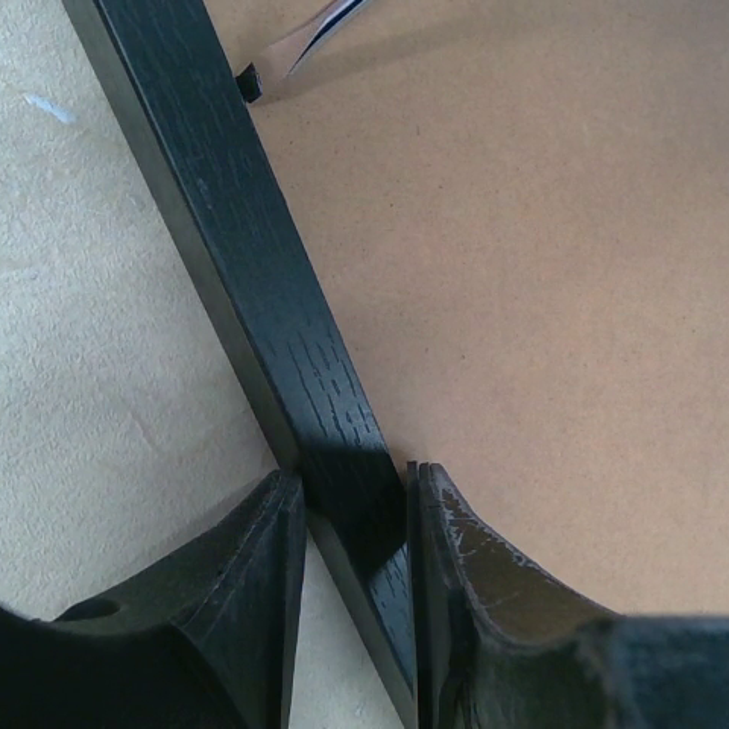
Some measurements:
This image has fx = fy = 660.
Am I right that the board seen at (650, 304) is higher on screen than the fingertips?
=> yes
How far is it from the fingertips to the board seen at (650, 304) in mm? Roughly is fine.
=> approx. 104 millimetres
